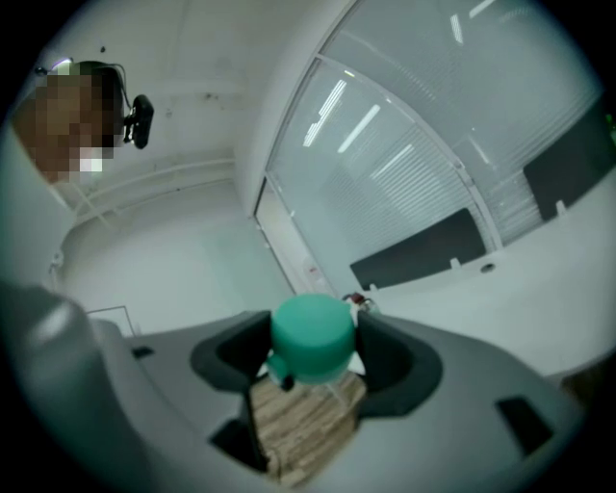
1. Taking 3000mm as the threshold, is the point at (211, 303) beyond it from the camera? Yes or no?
No
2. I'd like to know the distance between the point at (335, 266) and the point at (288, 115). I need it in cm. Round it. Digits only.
142
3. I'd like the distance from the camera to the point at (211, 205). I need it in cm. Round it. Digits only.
224
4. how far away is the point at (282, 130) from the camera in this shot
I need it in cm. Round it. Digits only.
117
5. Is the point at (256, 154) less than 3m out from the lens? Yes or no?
Yes
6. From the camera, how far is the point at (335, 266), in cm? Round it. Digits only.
124
